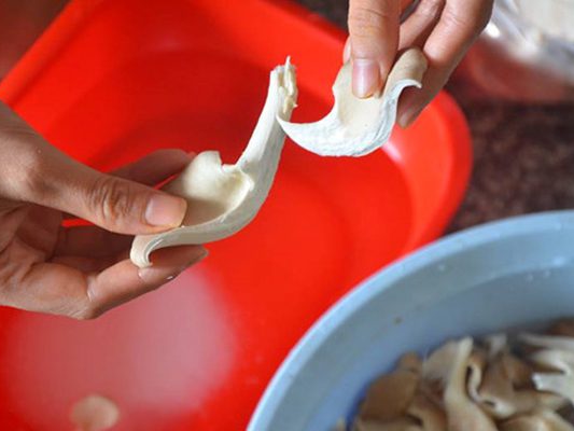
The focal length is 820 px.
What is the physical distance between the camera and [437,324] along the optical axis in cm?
67

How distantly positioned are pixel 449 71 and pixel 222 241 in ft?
1.15

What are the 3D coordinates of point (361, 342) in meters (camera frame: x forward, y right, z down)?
(0.63, 0.06, 0.10)

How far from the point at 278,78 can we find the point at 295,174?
0.34 meters

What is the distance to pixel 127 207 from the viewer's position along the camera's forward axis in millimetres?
480

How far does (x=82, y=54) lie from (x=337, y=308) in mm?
390

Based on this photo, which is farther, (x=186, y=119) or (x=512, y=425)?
(x=186, y=119)

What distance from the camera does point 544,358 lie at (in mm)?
670

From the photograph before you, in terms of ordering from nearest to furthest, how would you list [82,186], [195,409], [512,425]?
[82,186]
[512,425]
[195,409]

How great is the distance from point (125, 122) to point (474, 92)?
0.38 m

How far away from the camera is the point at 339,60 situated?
2.57ft

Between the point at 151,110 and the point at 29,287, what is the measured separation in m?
0.37

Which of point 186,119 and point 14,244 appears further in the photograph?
point 186,119

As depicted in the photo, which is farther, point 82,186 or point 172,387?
point 172,387

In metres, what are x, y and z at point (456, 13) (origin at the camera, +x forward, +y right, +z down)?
(0.52, 0.11, -0.13)

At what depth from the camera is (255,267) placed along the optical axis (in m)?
0.81

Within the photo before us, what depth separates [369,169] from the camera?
2.72 ft

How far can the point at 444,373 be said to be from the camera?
68 centimetres

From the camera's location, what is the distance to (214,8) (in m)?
0.84

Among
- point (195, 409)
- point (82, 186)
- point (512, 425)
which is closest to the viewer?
point (82, 186)

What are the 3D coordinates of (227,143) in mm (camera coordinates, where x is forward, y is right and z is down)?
(868, -63, -76)

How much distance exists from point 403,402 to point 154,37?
46cm

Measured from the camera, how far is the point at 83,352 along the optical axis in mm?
784
